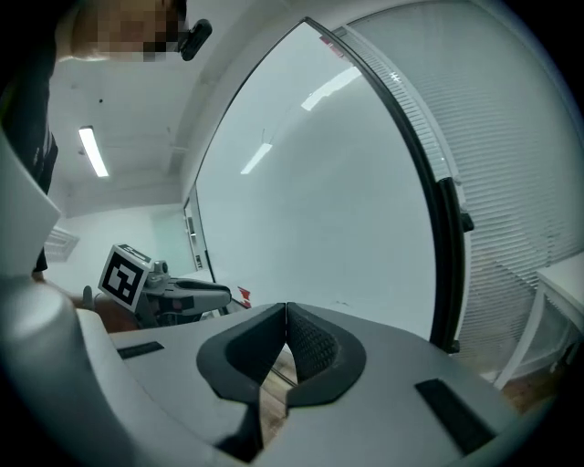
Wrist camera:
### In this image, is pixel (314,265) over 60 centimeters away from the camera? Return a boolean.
false

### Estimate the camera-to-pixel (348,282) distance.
23.0 centimeters

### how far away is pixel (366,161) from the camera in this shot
17.5 centimeters

